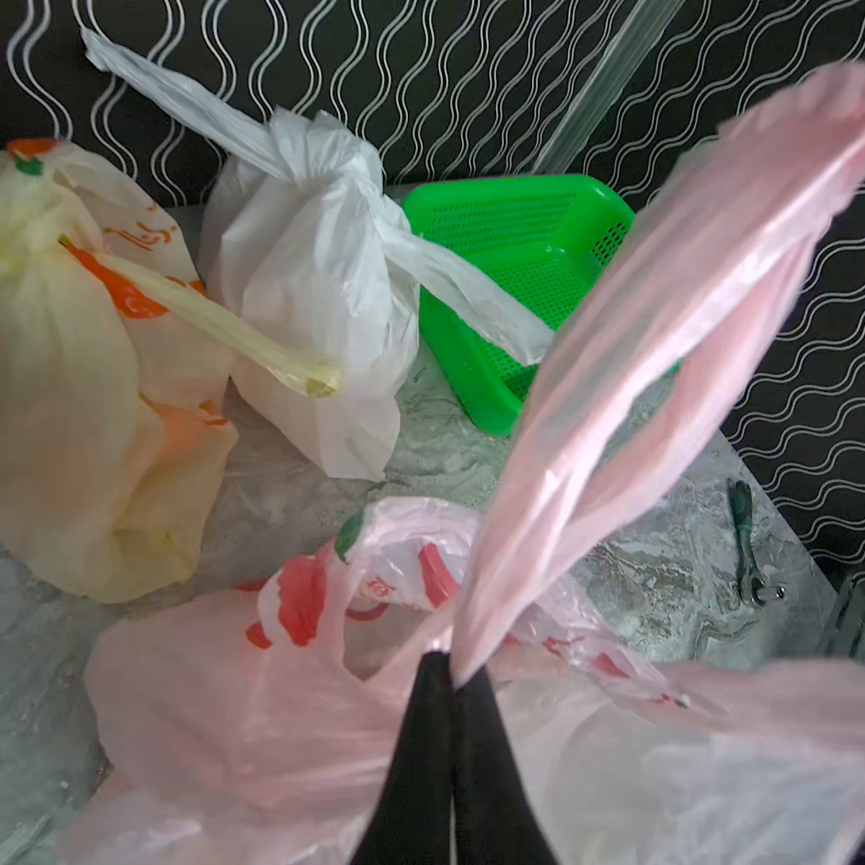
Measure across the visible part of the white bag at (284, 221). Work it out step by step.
True span ~ 14.3 cm
Endpoints: (212, 291), (366, 142)
Span in pixels = sqrt((366 - 212)**2 + (291 - 142)**2) = 214 px
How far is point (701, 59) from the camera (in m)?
0.633
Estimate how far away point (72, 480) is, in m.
0.223
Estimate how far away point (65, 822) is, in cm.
25.8
